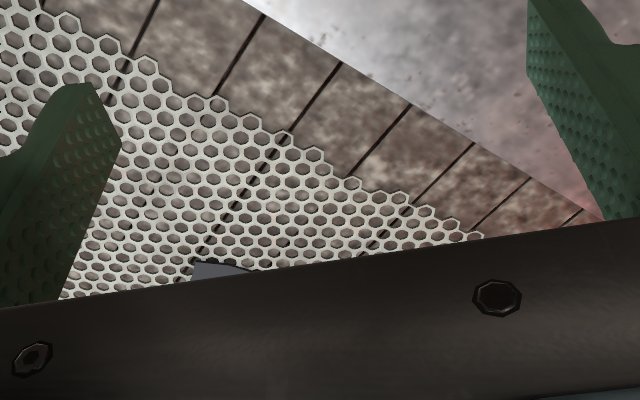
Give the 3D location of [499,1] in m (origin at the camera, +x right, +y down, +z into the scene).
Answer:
(0.120, -0.133, 0.403)

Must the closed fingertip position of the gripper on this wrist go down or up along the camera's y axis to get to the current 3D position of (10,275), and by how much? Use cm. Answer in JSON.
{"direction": "down", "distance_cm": 4.4}

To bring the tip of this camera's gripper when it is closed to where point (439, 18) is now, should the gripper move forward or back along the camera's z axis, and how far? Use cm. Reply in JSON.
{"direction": "forward", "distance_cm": 26.1}

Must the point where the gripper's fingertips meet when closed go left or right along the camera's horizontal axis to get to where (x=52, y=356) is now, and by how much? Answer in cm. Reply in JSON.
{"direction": "left", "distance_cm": 2.6}

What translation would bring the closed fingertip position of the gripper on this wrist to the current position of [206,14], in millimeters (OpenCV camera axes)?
(-76, -99, 270)

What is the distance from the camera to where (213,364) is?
61 mm

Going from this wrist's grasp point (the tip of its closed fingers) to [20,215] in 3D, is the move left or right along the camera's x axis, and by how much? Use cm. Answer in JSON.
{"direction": "left", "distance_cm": 5.4}

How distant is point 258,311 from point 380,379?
0.052 ft

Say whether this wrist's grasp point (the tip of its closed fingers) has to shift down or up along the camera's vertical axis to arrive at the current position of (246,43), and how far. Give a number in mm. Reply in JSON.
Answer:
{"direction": "up", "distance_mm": 84}

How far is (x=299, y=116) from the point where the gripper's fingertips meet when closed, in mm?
335

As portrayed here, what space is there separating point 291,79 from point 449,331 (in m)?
0.410

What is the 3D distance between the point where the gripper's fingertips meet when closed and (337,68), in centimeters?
30.9

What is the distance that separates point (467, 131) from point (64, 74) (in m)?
0.311

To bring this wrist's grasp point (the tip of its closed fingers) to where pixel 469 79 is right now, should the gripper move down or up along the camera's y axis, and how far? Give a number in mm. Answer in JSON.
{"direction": "up", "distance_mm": 58}

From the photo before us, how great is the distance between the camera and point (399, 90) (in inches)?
17.61

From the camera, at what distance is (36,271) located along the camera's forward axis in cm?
11.4

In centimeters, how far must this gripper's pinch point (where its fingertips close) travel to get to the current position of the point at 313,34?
28.1

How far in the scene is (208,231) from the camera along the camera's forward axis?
552 mm

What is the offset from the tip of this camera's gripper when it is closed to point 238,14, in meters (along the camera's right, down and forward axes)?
(-0.054, -0.099, 0.270)

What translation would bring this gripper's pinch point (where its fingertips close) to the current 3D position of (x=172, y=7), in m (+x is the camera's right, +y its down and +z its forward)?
(-0.099, -0.103, 0.267)
